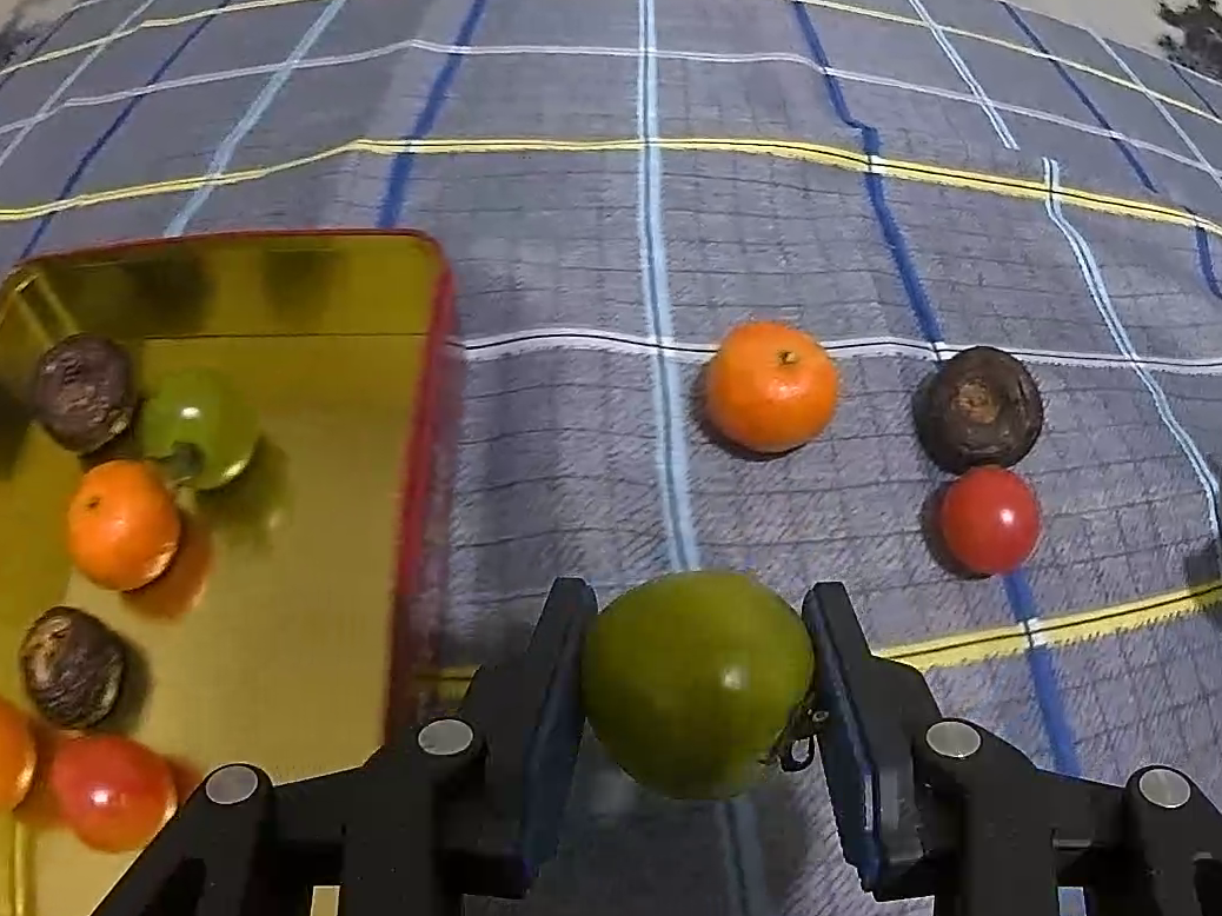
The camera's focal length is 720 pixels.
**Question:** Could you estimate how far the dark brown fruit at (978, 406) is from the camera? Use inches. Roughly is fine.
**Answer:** 9

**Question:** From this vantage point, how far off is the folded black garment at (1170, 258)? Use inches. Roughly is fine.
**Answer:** No folded black garment in this image

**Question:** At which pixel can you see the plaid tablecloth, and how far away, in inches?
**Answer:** (1103, 276), 12 inches

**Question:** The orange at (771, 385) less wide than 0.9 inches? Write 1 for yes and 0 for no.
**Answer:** 0

